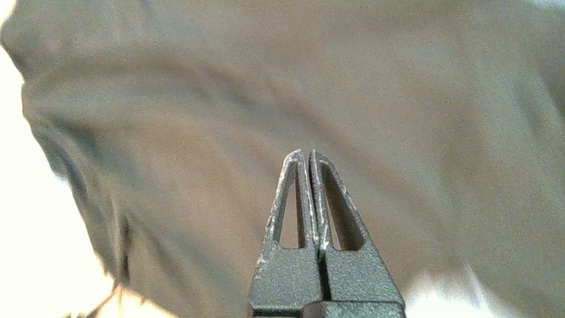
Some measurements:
Work out how far the point at (416, 144) is from the camera's viewpoint.
18.3 centimeters.
What's the camera depth reading for the point at (412, 233)?
19.0 centimeters.
If I drew a straight line from the point at (412, 233) to the point at (361, 105), how long would it be?
9.3 centimeters.
